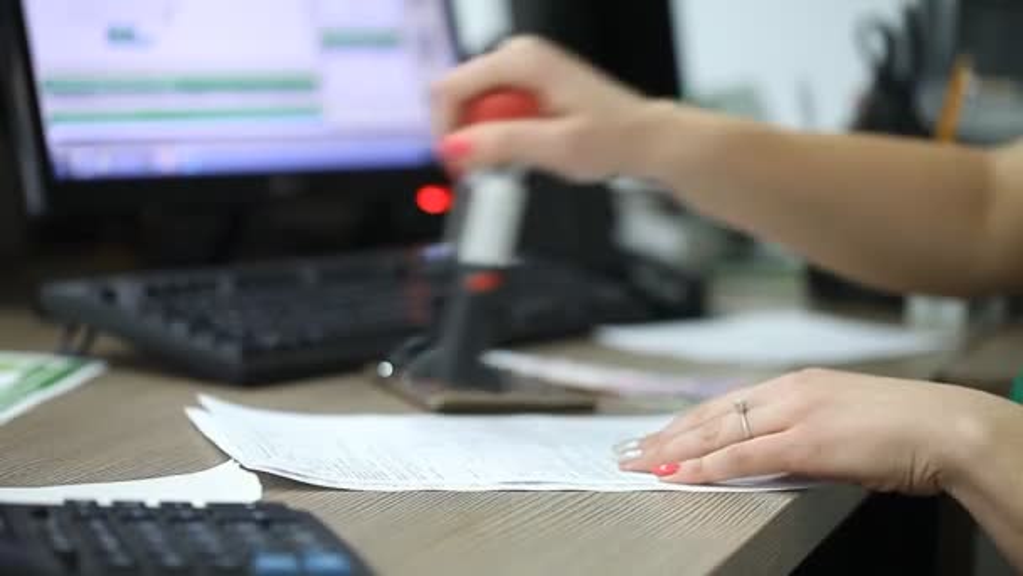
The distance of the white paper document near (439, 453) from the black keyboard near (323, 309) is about 24.6 cm.
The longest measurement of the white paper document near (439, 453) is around 28.8 cm.
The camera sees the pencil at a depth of 141.4 cm.
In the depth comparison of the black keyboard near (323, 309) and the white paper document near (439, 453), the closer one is the white paper document.
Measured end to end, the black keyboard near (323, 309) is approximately 37.6 cm.
